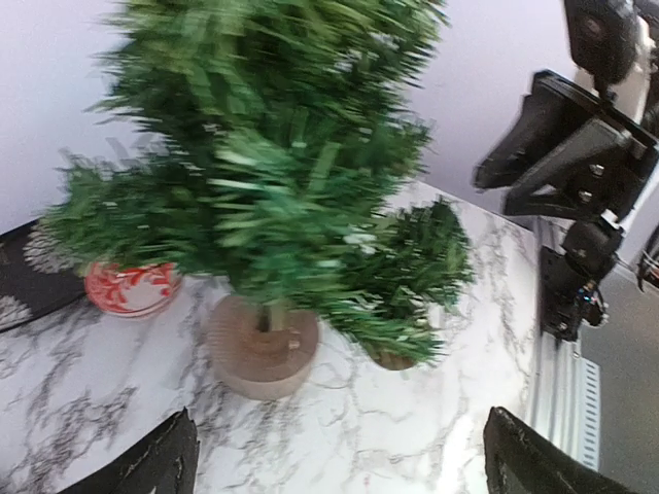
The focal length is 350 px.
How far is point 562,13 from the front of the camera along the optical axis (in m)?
0.401

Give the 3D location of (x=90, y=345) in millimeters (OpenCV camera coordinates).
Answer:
(-272, 101, 310)

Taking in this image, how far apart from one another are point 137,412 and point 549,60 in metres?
0.771

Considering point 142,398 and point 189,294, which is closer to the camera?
point 142,398

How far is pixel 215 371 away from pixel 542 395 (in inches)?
14.93

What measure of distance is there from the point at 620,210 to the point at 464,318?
0.912 ft

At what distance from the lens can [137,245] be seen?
14.8 cm

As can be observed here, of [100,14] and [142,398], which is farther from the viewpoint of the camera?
[100,14]

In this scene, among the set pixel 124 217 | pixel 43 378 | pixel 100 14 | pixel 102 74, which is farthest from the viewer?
pixel 102 74

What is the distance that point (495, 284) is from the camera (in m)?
0.473

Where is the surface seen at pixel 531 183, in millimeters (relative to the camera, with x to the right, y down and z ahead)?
(98, -35, 153)

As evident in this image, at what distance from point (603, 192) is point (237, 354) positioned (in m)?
0.308

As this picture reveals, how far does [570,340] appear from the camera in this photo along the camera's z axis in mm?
410

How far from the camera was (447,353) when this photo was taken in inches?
14.96

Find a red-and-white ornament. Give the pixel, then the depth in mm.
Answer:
[132,287], 358 mm

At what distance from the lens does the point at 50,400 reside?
0.830 feet

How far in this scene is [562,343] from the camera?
0.413 metres

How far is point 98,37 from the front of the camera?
14.94 inches
